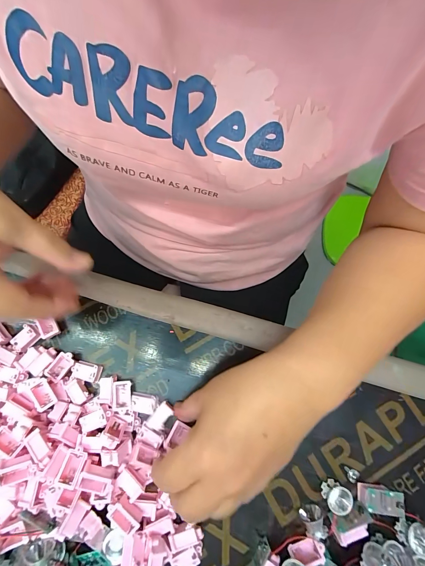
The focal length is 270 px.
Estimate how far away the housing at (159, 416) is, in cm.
27.0
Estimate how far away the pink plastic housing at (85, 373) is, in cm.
28.6
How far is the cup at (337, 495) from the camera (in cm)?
25.4
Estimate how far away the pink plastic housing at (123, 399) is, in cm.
27.9
